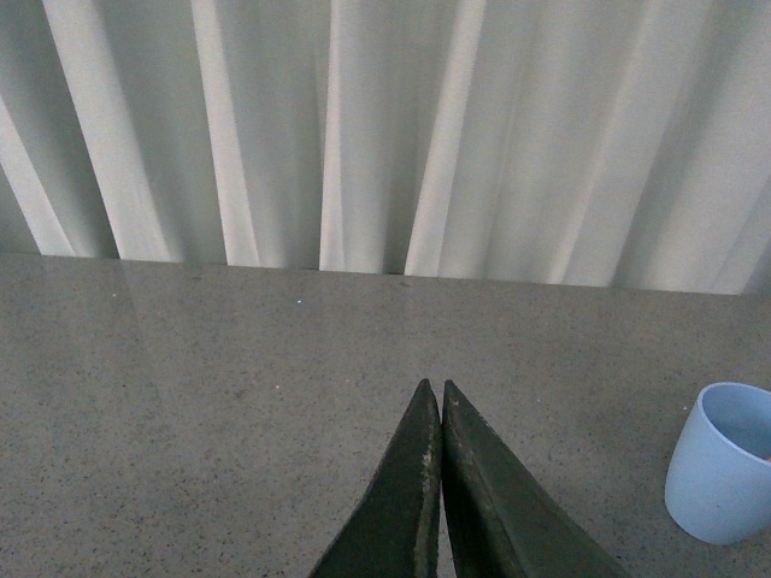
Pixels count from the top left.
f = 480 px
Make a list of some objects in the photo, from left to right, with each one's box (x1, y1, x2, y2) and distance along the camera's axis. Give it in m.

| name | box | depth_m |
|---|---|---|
| white curtain | [0, 0, 771, 294] | 0.571 |
| light blue cup | [665, 382, 771, 544] | 0.320 |

